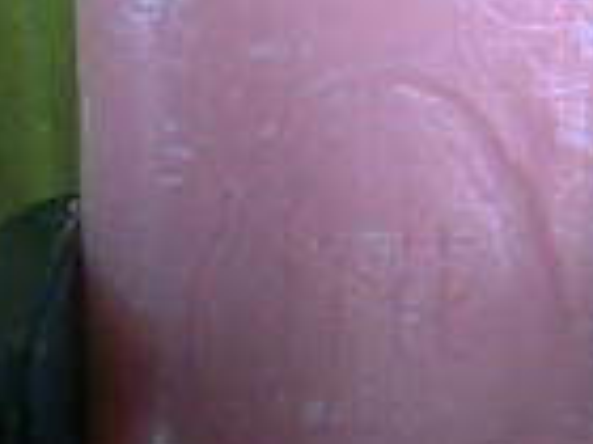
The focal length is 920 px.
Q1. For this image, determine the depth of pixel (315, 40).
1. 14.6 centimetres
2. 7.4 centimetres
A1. 2

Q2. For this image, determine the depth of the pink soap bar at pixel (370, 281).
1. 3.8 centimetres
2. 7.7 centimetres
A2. 2

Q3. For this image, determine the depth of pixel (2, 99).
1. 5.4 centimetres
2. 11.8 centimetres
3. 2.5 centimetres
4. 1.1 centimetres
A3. 2

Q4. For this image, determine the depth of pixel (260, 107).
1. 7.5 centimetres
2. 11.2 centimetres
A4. 1

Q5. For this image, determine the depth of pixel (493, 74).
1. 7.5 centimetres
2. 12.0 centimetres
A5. 1

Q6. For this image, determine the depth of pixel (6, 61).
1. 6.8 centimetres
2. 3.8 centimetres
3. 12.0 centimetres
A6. 3

